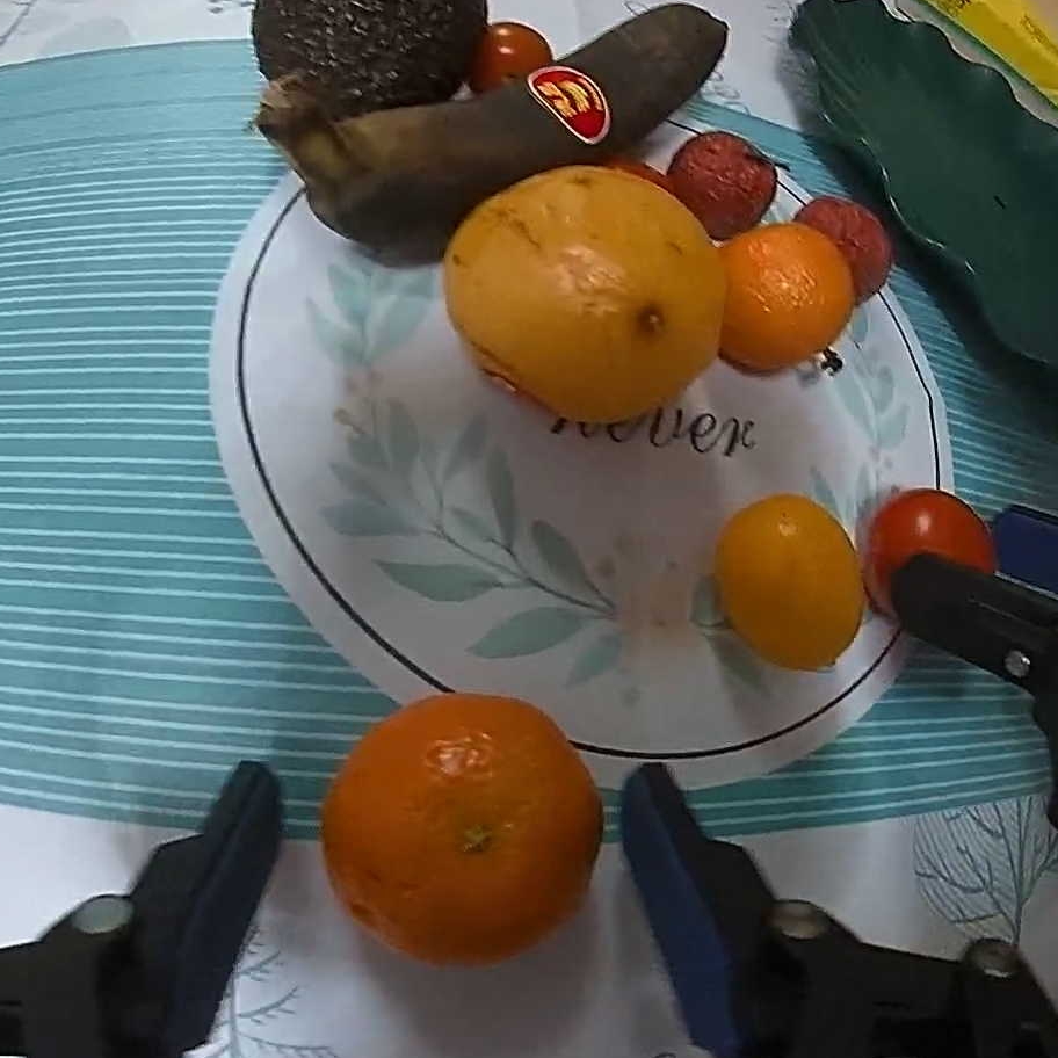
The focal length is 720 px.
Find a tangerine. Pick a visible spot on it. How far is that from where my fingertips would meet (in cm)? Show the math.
Where the fingertips would meet: pixel (440, 784), depth ≈ 13.1 cm
Tangerine: pixel (461, 814), depth ≈ 9.8 cm
Ahead = object depth - fingertip depth = 9.8 - 13.1 = -3.3 cm
Right of the fingertips ≈ 0.3 cm
Down from the fingertips ≈ -0.4 cm
Distance = √(ahead² + right² + down²) = √((-3.3)² + 0.3² + (-0.4)²) = 3.3 cm
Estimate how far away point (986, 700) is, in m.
0.154
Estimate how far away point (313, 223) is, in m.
0.156
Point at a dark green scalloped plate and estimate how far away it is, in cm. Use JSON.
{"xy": [983, 181], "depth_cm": 20.3}
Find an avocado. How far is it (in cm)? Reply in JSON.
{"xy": [371, 8], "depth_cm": 11.7}
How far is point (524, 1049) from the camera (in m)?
0.123
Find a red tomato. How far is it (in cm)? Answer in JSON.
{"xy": [912, 521], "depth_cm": 13.7}
